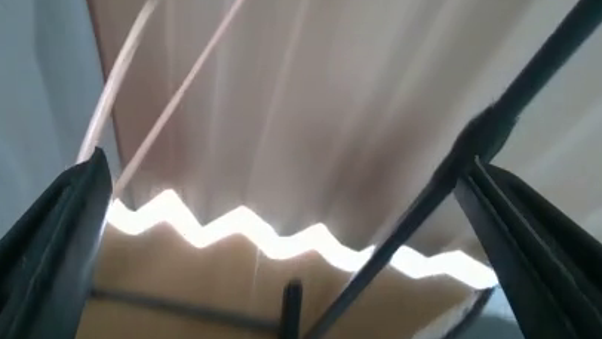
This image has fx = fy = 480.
farther object (the spot at pixel (x=458, y=2) | the spot at pixel (x=146, y=213)): the spot at pixel (x=146, y=213)
foreground pick, the spot at pixel (x=316, y=73) vs the spot at pixel (x=144, y=247): the spot at pixel (x=316, y=73)
depth at the spot at pixel (x=541, y=31): 28.6 in
the spot at pixel (x=203, y=28) / the spot at pixel (x=458, y=2) distance: 14.0 in
measured depth of the spot at pixel (x=203, y=28): 27.9 in
real distance the spot at pixel (x=146, y=213) to the spot at pixel (x=144, y=247): 3.2 in
